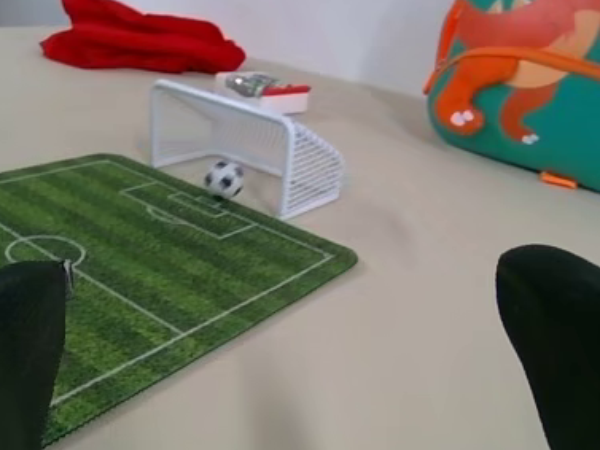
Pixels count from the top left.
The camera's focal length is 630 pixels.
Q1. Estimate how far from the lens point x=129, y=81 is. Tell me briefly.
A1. Somewhere near 0.643 m.

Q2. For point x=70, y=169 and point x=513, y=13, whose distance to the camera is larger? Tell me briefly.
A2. The farther one is point x=513, y=13.

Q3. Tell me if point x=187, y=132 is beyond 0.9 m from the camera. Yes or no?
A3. No

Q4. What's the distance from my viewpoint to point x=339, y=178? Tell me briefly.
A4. Around 0.388 m.

